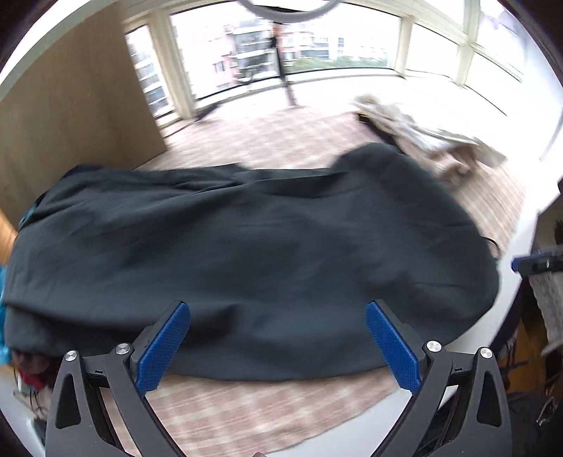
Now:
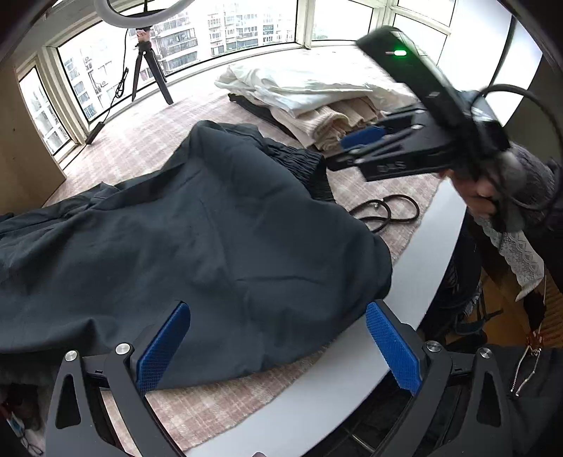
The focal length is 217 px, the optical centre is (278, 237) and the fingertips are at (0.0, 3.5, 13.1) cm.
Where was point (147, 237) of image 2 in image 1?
[316, 231]
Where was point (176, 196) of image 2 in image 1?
[344, 200]
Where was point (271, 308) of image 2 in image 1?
[435, 307]
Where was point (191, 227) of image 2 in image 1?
[366, 232]
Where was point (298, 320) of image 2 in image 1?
[453, 317]
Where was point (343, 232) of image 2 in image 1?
[488, 257]
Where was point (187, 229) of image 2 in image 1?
[362, 233]
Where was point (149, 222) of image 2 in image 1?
[315, 217]
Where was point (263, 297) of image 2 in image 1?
[433, 298]
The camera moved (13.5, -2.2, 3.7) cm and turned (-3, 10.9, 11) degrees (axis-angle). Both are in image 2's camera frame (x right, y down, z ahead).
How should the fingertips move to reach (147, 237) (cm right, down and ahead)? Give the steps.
Same point in image 1: (316, 231)
Lens distortion: too large to triangulate
Depth by eye ≈ 20.5 cm
Right of the camera ≈ -14.2 cm
Down from the camera ≈ 0.0 cm
Offset = (right, down, depth) - fingertips = (-14.2, 0.0, 20.5) - (0.0, 3.5, 13.1) = (-14.2, -3.5, 7.4) cm
Is that point where the fingertips would close? no
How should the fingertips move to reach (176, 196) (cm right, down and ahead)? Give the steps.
Same point in image 1: (344, 200)
Lens distortion: too large to triangulate
Depth by eye ≈ 23.2 cm
Right of the camera ≈ -12.0 cm
Down from the camera ≈ -4.9 cm
Offset = (right, down, depth) - fingertips = (-12.0, -4.9, 23.2) - (0.0, 3.5, 13.1) = (-12.0, -8.4, 10.1) cm
Is that point where the fingertips would close? no
